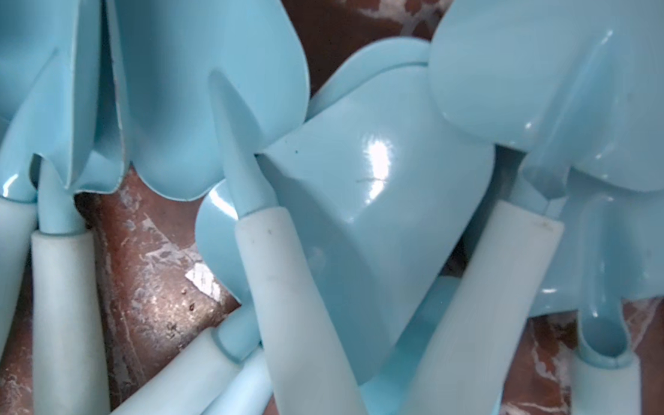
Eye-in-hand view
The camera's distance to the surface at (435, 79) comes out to 4.1 inches.
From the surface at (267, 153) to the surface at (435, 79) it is 1.9 inches.
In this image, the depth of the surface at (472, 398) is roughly 3.9 inches.
